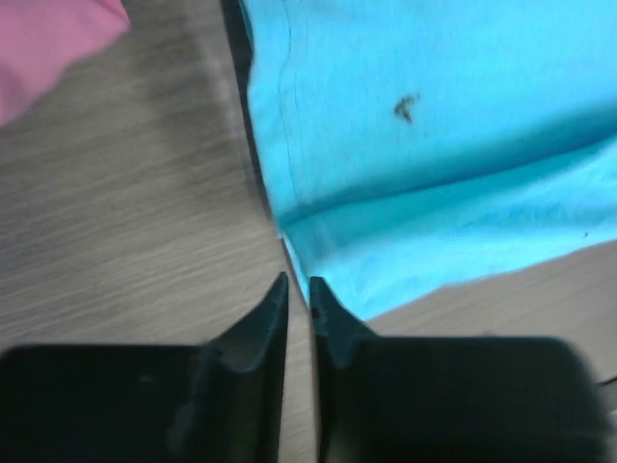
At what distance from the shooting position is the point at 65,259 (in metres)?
0.155

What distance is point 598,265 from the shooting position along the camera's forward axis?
307 mm

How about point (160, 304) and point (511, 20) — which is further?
point (160, 304)

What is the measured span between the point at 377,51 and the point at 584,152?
5.71 inches

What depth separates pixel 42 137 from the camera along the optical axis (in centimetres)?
12.8

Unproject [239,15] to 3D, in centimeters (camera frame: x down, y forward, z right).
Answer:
(-7.3, 12.7, -2.4)

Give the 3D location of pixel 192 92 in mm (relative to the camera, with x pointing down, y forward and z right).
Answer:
(-51, 135, -42)

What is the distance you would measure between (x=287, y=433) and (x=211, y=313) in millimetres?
155

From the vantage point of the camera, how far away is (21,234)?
14.4 centimetres

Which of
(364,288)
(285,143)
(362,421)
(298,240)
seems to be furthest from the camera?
(364,288)

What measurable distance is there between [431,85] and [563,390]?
0.505ft

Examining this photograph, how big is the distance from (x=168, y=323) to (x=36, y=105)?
0.372 feet

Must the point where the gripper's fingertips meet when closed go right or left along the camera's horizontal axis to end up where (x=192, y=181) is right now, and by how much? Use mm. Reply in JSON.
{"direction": "left", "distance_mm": 44}

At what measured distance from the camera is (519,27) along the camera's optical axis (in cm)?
16.0

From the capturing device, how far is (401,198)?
188mm

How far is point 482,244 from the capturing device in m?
0.204

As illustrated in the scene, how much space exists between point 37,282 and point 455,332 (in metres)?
0.269

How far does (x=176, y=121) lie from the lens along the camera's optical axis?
5.48 inches

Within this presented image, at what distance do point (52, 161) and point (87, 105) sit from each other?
0.081 ft

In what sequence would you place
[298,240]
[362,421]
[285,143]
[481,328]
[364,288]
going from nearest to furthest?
1. [362,421]
2. [285,143]
3. [298,240]
4. [364,288]
5. [481,328]

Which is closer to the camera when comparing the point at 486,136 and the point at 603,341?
the point at 486,136

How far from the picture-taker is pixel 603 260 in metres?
0.305

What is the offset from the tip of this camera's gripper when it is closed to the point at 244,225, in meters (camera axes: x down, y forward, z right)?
(-0.022, 0.025, -0.026)

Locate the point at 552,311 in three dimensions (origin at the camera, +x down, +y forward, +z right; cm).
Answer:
(6.7, 32.6, 21.2)

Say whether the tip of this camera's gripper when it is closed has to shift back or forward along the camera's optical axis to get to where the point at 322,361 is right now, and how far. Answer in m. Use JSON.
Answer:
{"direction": "back", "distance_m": 0.070}

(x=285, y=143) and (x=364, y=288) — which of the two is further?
(x=364, y=288)

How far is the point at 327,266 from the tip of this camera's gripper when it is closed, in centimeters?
3.1
